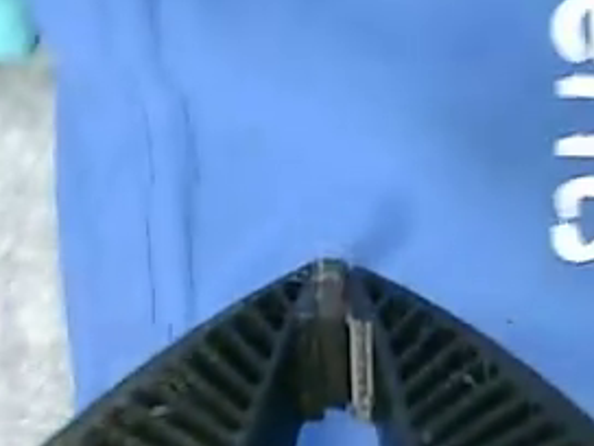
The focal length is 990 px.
A string stretched from the blue shirt at (533, 27) to point (138, 272) would measure 7 cm.
With point (516, 370) set to zero depth, point (138, 272) sits at 6 cm.
The distance separating point (553, 221) and point (516, 370) is roughly 5 cm.
The camera sees point (503, 318) at a depth of 16 cm.
